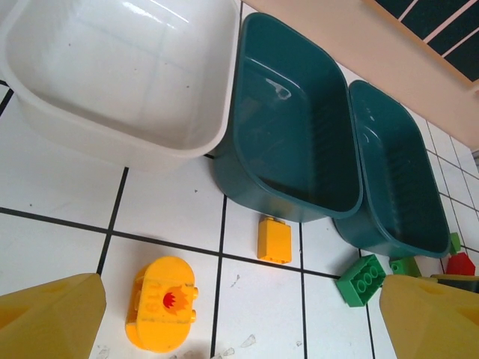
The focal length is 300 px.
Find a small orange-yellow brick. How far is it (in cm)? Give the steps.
Position in the image: (273, 239)
Edges: (257, 240), (291, 240)
Size in pixels = 291 - 257 = 34 px
Actual size ≈ 3.6 cm
Distance = focal length × actual size / size in pixels = 300 × 3.6 / 34 = 31.8 cm
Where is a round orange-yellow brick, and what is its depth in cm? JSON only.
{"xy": [160, 304], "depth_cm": 20.2}
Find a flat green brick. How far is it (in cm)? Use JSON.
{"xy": [361, 280], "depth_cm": 32.9}
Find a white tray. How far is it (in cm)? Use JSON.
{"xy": [111, 139], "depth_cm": 20.1}
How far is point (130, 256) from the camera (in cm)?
23.4
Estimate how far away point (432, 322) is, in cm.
7.0
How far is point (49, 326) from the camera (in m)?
0.07
